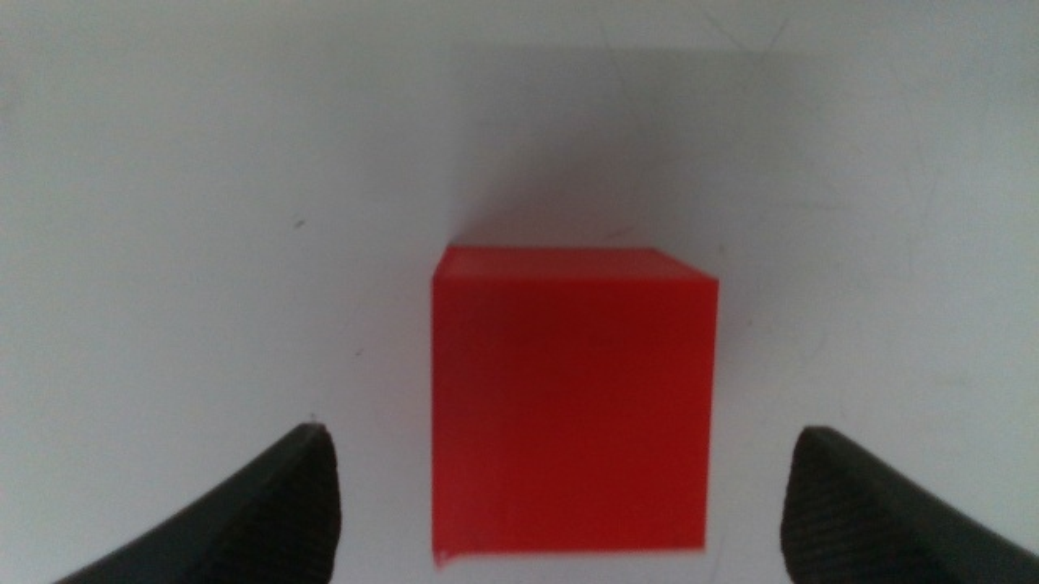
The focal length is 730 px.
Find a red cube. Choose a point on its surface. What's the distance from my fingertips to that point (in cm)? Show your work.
Where the fingertips would meet: pixel (560, 486), depth ≈ 11.9 cm
Red cube: pixel (575, 326), depth ≈ 12.9 cm
Ahead = object depth - fingertip depth = 12.9 - 11.9 = 1.0 cm
Right of the fingertips ≈ 0.3 cm
Down from the fingertips ≈ -2.5 cm
Distance = √(ahead² + right² + down²) = √(1.0² + 0.3² + (-2.5)²) = 2.7 cm
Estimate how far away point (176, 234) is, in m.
0.162
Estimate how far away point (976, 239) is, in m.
0.178
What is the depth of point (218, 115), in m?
0.158
